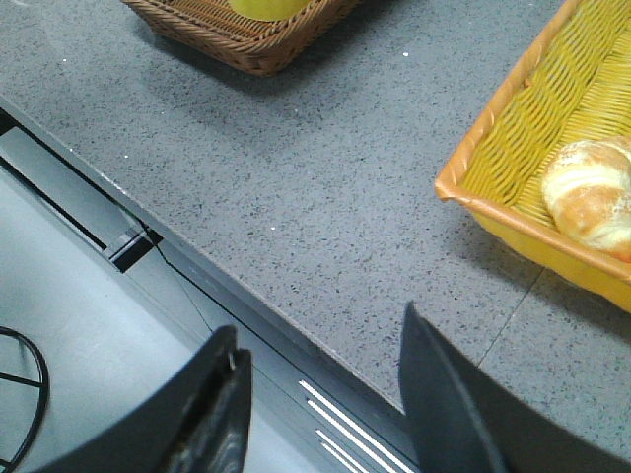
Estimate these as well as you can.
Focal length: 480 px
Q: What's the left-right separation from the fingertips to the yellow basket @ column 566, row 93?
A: 20.6 cm right
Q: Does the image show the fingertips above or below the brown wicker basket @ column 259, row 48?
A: below
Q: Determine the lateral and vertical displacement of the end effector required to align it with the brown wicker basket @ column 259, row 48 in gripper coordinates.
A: 5.0 cm left, 6.6 cm up
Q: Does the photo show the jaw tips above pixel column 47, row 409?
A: yes
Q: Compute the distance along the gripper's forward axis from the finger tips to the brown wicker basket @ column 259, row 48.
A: 34.3 cm
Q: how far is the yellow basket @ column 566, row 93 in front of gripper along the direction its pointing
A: 32.4 cm
